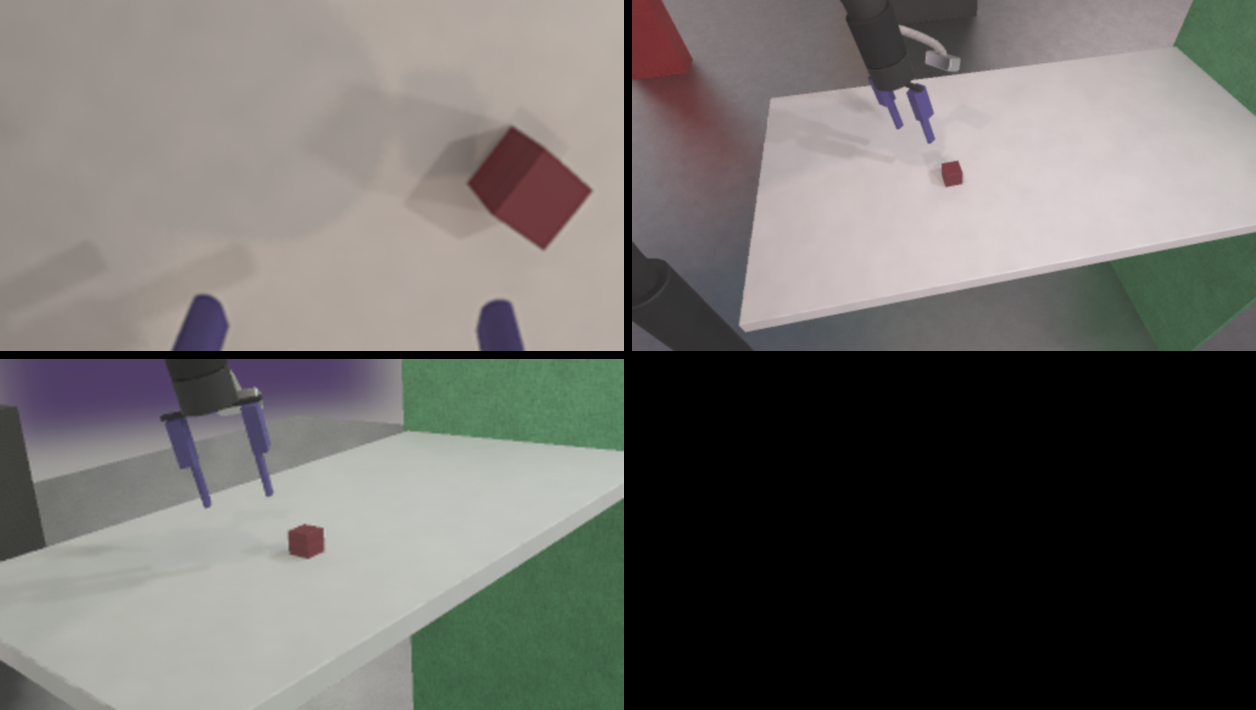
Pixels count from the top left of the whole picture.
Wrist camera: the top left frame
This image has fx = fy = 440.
Measured against the claw, the cube at (528, 188) lies right.
